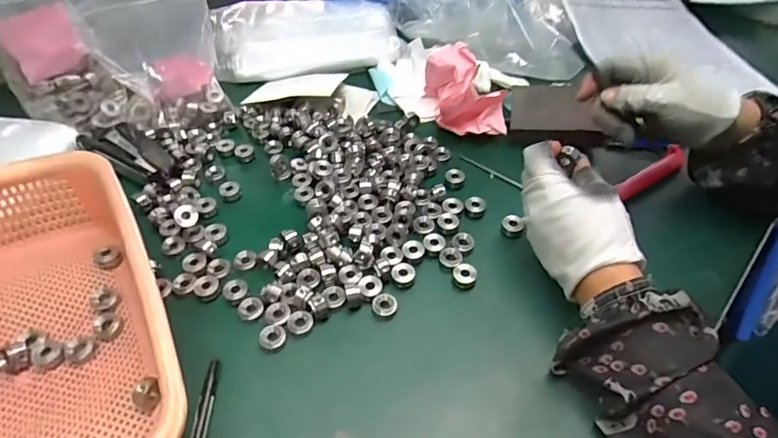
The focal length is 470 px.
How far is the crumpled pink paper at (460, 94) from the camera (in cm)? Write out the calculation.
Endpoints: (460, 41), (460, 136)
Actual span ≈ 10.4 cm
Span in pixels = 136 - 41 = 95 px
Distance = focal length * actual span / span in pixels = 470 * 10.4 / 95 = 51.5 cm
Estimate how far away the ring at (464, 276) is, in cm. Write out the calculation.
Endpoints: (464, 263), (464, 289)
Actual span ≈ 2.2 cm
Span in pixels = 289 - 263 = 26 px
Distance = focal length * actual span / span in pixels = 470 * 2.2 / 26 = 39.8 cm
